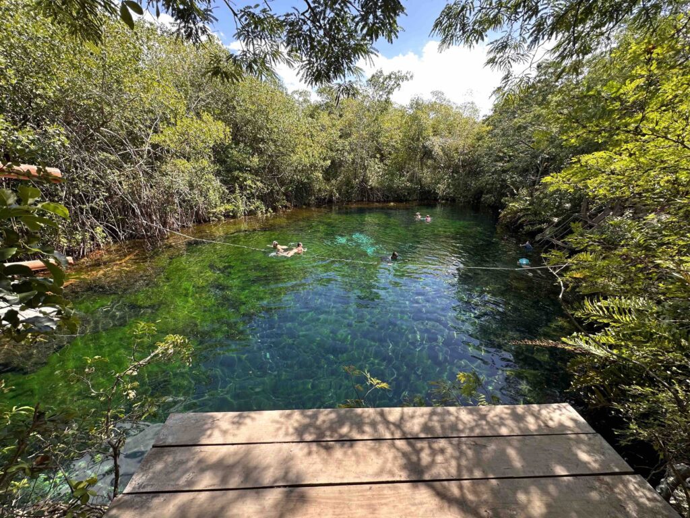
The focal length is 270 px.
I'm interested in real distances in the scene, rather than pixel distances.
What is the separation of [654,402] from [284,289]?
743 cm

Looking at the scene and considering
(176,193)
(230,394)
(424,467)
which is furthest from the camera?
(176,193)

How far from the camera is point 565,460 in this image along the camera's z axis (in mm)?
1758

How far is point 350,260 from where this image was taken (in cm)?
1104

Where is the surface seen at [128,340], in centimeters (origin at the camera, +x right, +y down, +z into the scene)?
(-426, 161, 538)

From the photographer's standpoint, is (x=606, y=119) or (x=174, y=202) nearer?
(x=606, y=119)

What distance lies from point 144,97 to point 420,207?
22.6m

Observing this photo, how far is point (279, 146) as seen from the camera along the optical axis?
19.9 metres

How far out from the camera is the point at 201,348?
5.41m

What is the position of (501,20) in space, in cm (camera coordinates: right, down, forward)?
(180, -274, 315)

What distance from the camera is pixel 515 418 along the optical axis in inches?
82.3

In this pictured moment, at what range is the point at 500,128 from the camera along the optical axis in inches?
833

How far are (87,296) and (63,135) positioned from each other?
15.2 feet

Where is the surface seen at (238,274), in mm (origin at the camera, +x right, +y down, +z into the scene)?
(-3588, 532, 9188)

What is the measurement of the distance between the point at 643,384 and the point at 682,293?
1712mm

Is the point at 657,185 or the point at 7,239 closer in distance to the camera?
the point at 7,239

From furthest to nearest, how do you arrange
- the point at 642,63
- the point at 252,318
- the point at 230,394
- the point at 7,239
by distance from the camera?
the point at 252,318, the point at 230,394, the point at 642,63, the point at 7,239

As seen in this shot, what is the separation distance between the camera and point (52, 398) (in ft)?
13.2

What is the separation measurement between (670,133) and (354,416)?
3.79 meters

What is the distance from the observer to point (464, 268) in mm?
10492

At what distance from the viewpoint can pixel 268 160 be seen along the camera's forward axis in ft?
66.7

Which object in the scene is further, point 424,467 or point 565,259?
point 565,259

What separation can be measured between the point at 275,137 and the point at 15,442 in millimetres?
18947
